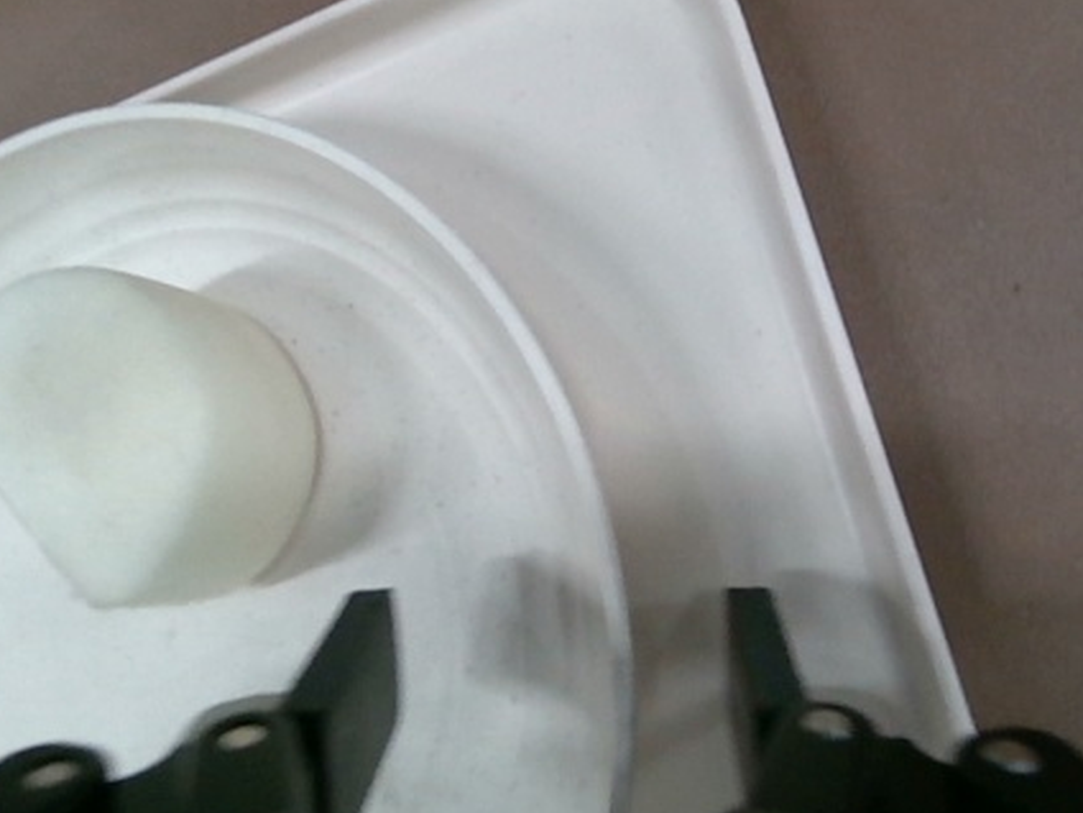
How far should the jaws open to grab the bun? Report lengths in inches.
~1.9 inches
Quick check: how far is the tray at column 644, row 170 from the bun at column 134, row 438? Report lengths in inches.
~3.7 inches
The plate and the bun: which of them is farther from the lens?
the plate
